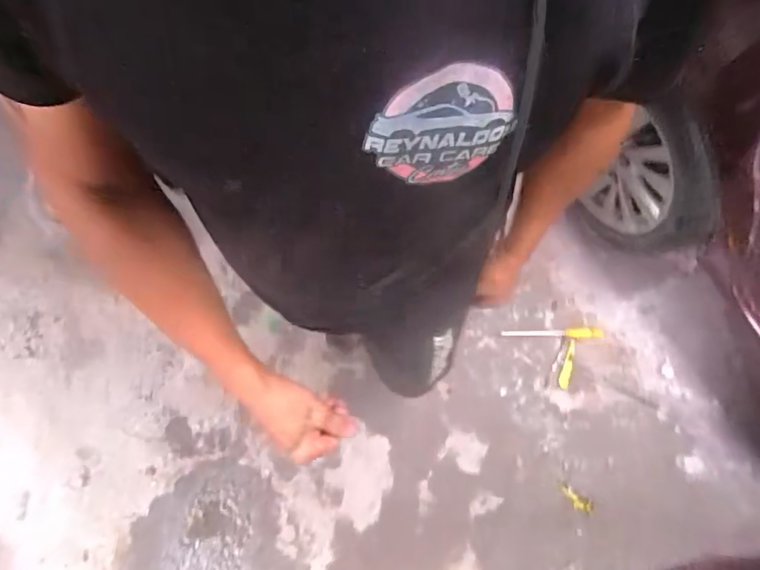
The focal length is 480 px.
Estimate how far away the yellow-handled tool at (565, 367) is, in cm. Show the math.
Edge pixels: (573, 339), (561, 389)
Real size parallel to the image plane ~ 14.3 cm
Apparent size = sqrt((573 - 561)**2 + (389 - 339)**2) = 51 px
Distance = focal length * real size / apparent size = 480 * 14.3 / 51 = 134.6 cm
